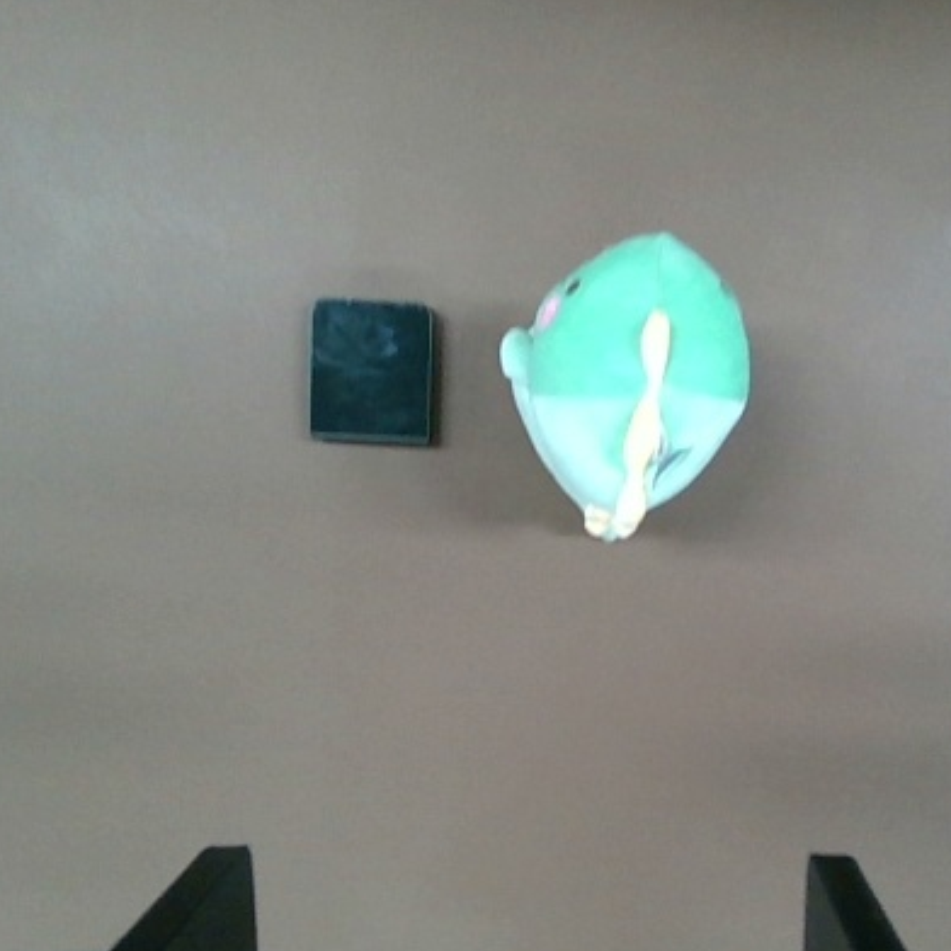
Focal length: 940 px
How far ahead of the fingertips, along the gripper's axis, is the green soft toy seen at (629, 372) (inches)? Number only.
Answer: 9.9
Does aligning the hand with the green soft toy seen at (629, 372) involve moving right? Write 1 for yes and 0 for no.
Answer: 1
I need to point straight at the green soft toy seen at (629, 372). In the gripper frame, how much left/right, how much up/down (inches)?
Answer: 1.0 right, then 4.0 up
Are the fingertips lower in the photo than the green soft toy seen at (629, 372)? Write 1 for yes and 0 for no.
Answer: 1
